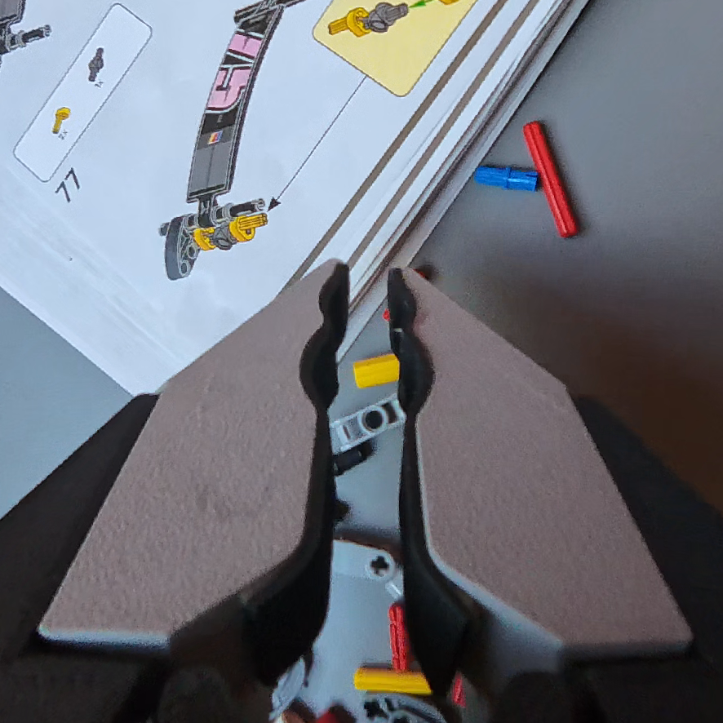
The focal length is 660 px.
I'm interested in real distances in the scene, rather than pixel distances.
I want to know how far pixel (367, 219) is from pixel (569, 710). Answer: 128 millimetres
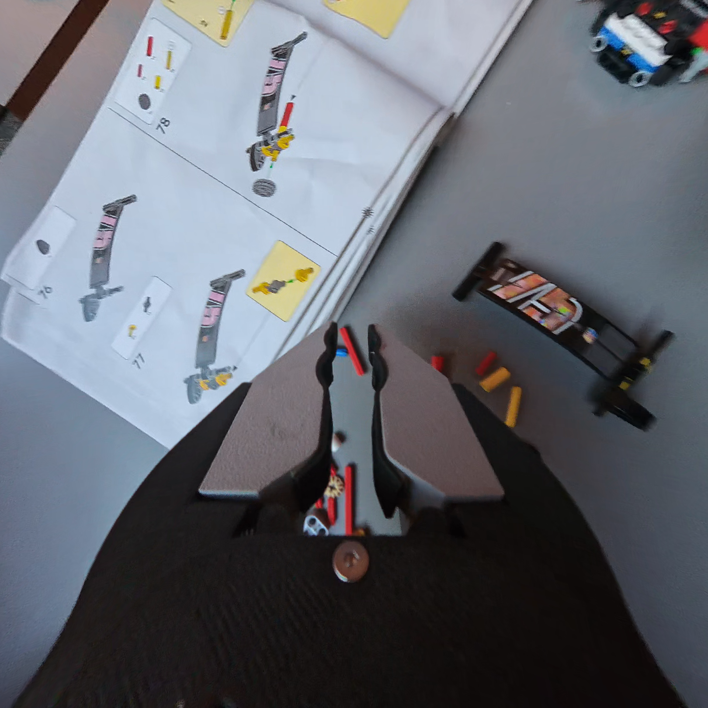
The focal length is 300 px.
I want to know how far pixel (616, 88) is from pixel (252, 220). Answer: 237 millimetres
